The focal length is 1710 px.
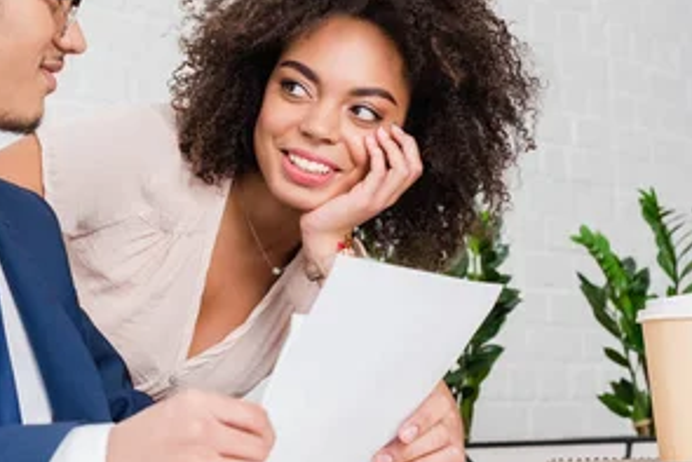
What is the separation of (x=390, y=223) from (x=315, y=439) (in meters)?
1.21

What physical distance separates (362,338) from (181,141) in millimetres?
1087

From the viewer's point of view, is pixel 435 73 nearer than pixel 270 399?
No

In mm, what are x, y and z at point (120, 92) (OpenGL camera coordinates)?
(-385, 236, -2899)

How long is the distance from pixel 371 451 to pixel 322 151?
2.69 feet

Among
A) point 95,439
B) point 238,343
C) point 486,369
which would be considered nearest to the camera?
point 95,439

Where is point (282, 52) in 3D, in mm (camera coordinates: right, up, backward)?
(-88, 247, -2365)

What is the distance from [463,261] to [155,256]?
102 centimetres

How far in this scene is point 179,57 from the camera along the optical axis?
9.90 ft

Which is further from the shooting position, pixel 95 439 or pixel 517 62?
pixel 517 62

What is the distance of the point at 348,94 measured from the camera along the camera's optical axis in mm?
2245

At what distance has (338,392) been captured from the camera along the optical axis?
1.31m

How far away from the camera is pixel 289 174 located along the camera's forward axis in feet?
7.29

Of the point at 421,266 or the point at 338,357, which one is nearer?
the point at 338,357

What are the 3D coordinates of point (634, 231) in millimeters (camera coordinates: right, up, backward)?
(727, 1, -4393)

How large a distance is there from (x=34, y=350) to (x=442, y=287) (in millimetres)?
627

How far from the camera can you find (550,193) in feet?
13.3

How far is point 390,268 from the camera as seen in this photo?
4.09 feet

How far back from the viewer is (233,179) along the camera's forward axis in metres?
2.35

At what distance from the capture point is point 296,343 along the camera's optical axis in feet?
4.00

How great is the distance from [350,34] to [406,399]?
95cm

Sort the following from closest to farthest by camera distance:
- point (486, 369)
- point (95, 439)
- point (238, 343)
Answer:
1. point (95, 439)
2. point (238, 343)
3. point (486, 369)

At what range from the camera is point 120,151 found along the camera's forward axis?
227 centimetres
